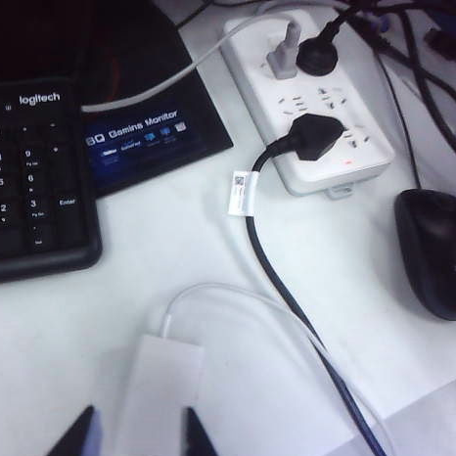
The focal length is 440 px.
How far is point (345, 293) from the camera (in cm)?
34.3
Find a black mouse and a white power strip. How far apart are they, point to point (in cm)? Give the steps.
Black mouse: at (445, 255), depth ≈ 32.6 cm
White power strip: at (322, 108), depth ≈ 38.3 cm
Gap in the image plane ≈ 14.4 cm
Depth gap = 38.3 − 32.6 = 5.7 cm
Distance = √(gap in the image plane² + depth gap²) = √(14.4² + 5.7²) = 15.5 cm
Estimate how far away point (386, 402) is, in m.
0.311
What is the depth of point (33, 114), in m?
0.327
